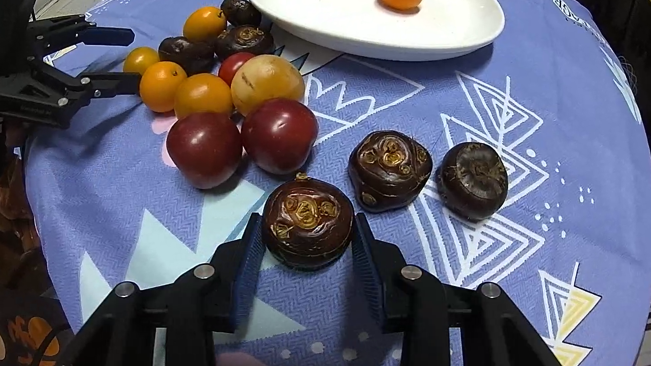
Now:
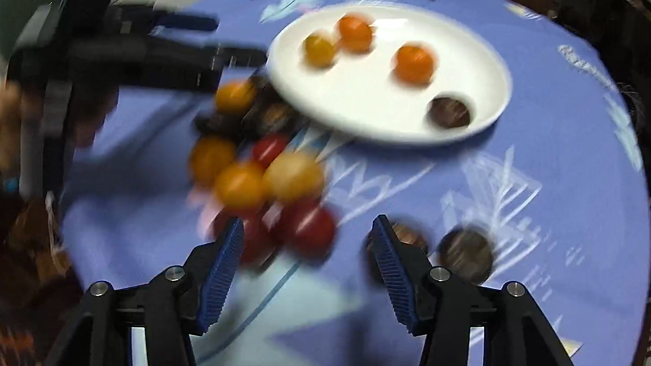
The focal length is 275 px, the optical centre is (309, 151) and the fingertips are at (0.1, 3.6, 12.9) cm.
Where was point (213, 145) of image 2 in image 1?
[177, 65]
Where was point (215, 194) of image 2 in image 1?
[177, 107]
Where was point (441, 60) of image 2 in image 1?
out of view
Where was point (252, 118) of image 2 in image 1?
[223, 39]
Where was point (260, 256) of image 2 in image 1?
[225, 170]
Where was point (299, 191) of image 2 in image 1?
[272, 93]
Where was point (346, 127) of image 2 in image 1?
[328, 41]
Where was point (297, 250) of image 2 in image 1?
[268, 160]
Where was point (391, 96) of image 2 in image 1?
[378, 18]
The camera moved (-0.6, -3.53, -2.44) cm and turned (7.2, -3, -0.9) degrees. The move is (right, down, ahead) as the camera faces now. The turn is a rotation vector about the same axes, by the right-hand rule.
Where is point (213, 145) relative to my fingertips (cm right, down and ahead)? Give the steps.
Match in image 1: (177, 65)
Lens distortion: too large to triangulate
Depth by eye ~ 20.0 cm
Right of the camera ~ -7.3 cm
Down from the camera ~ -0.4 cm
From the fingertips = (right, down, depth) - fingertips = (-7.3, -0.4, 20.0) - (0.1, 3.6, 12.9) = (-7.4, -4.0, 7.1) cm
Between the fingers? no
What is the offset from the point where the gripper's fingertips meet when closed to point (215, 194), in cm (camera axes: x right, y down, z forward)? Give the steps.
Match in image 1: (177, 107)
Lens distortion: too large to triangulate
Depth by eye ~ 17.8 cm
Right of the camera ~ -6.4 cm
Down from the camera ~ 2.9 cm
From the fingertips = (right, down, depth) - fingertips = (-6.4, 2.9, 17.8) - (0.1, 3.6, 12.9) = (-6.5, -0.7, 4.9) cm
Between the fingers? no
